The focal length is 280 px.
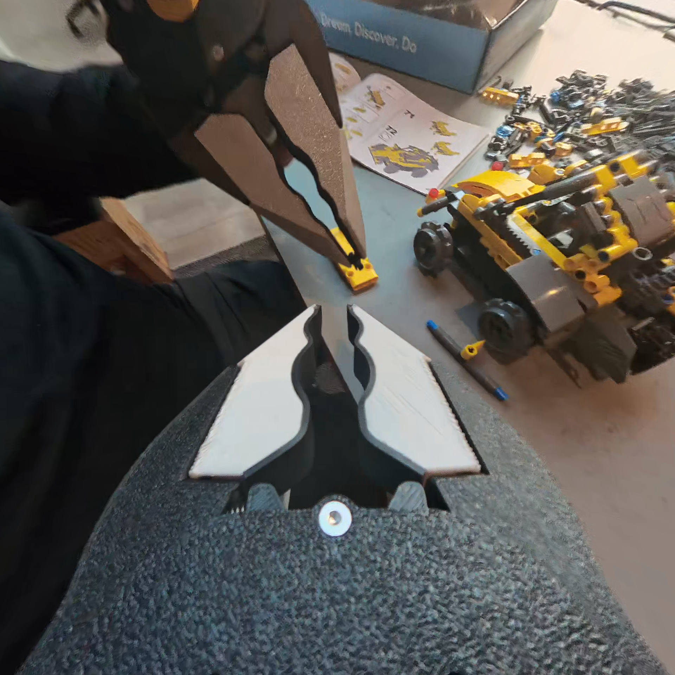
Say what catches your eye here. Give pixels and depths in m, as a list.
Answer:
- silver screw [335,518]: 0.055 m

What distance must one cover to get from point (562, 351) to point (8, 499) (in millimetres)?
328

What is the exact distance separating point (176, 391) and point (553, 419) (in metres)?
0.275

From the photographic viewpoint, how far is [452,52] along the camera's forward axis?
12.67 inches

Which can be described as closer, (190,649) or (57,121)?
(190,649)

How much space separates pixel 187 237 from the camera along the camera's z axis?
120.6cm

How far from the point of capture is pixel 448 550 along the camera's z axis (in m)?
0.048

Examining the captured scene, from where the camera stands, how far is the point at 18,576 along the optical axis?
0.136m

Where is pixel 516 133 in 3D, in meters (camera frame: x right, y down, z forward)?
(0.189, -0.216, 0.300)

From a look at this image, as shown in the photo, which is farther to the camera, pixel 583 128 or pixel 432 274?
pixel 583 128

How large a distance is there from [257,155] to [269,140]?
0.084ft

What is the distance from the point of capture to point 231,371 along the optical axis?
0.092m

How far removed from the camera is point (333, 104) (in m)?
0.138

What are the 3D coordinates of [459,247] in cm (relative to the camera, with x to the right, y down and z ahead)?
(9.4, -6.9, 21.8)

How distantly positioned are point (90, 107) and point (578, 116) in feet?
1.537

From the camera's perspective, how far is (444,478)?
0.063 metres

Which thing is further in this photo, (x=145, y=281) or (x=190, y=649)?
(x=145, y=281)

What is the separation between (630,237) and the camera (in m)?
0.142
